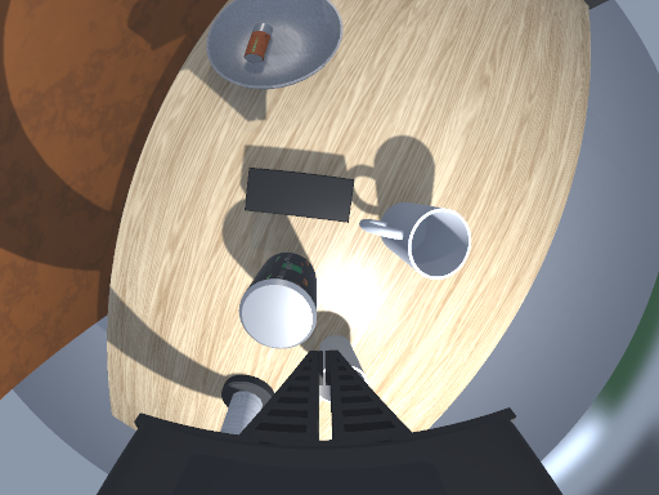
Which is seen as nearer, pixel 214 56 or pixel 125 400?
pixel 214 56

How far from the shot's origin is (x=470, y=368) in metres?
0.392

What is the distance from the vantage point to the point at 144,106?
0.496 meters

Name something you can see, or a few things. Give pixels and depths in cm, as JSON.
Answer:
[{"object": "mug", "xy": [430, 240], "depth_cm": 31.2}, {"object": "battery", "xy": [258, 43], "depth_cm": 24.1}, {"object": "can", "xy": [281, 302], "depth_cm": 22.6}, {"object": "block", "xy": [299, 194], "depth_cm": 27.1}, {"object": "bowl", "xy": [288, 44], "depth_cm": 26.6}]

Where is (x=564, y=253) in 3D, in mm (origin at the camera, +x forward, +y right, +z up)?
(1226, 1550, -38)

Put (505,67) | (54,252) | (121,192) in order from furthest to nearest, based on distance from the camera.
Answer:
(121,192) > (54,252) > (505,67)

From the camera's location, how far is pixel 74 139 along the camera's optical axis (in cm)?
32.0

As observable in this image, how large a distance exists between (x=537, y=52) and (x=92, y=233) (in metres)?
1.105

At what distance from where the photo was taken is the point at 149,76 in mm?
447

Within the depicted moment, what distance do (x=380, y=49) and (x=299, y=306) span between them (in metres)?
0.336

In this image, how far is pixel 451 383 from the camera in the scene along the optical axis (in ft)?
1.302

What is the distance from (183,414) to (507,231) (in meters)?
0.673

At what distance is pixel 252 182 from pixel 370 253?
17.0 centimetres

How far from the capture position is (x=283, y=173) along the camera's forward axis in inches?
10.46

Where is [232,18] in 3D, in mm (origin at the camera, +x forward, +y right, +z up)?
(231, -127, 299)

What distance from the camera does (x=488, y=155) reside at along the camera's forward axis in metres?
0.314

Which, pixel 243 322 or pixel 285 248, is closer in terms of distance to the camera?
pixel 243 322

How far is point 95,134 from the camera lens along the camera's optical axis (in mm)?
379
